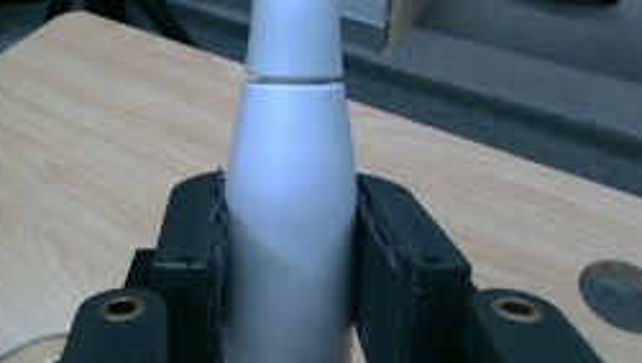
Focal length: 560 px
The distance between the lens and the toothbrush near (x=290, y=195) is 8.6 centimetres.
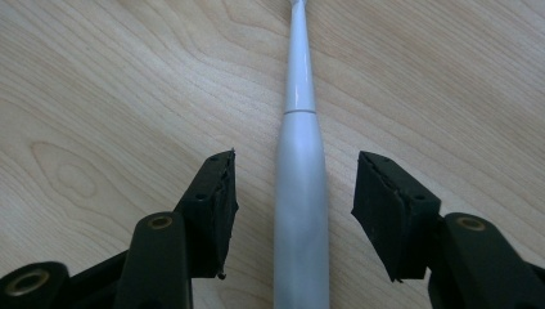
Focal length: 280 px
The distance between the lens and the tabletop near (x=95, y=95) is 15.1 centimetres.
